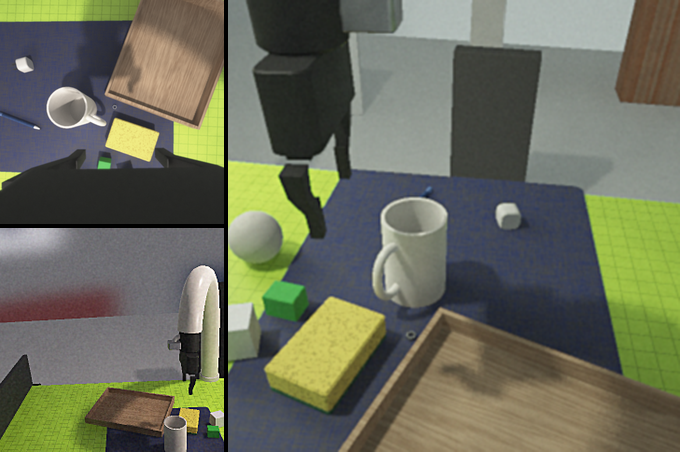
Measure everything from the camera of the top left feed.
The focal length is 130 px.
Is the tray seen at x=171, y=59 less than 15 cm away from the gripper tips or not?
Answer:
no
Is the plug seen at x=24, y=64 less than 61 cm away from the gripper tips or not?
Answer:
yes
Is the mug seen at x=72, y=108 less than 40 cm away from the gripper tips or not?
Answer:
yes
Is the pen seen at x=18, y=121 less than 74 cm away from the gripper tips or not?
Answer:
yes
